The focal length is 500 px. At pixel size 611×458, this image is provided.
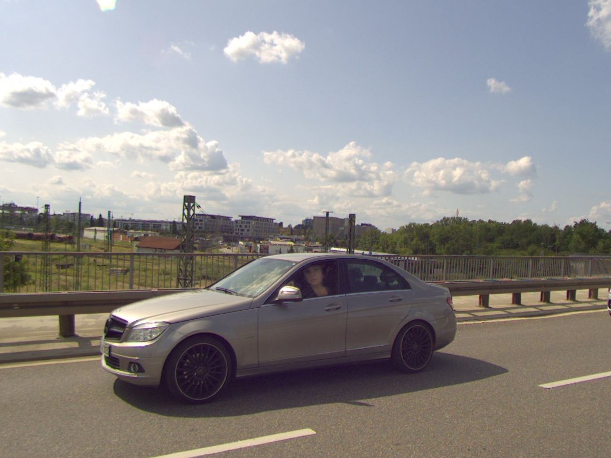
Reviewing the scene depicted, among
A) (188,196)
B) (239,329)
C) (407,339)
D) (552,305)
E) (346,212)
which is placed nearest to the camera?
(239,329)

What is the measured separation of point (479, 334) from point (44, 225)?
62.9 meters

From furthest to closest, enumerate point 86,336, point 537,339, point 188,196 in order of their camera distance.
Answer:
point 188,196
point 537,339
point 86,336

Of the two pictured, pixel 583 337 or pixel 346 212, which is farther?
pixel 346 212

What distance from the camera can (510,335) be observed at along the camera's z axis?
8.74 metres

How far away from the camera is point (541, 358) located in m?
6.94

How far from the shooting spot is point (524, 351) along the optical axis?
24.1 ft

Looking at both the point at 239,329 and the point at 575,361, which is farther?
the point at 575,361

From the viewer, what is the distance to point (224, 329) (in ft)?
16.0

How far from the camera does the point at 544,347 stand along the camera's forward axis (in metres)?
7.85

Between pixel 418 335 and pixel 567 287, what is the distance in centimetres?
1016

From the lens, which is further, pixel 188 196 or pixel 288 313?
pixel 188 196

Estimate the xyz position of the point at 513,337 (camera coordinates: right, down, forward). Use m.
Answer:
(3.46, 1.74, 8.48)

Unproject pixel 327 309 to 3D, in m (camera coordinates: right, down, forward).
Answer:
(0.23, 0.85, 5.51)

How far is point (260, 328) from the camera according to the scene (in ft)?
16.6

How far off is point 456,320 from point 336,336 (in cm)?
192

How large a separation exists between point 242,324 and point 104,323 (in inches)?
162

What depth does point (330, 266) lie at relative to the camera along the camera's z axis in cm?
614

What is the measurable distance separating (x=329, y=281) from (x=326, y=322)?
722 mm

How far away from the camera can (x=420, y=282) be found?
650 centimetres

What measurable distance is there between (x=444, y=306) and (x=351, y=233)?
30505mm

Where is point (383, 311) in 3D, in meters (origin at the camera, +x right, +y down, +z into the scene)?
(0.90, 0.93, 5.88)

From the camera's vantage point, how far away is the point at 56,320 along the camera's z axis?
805cm
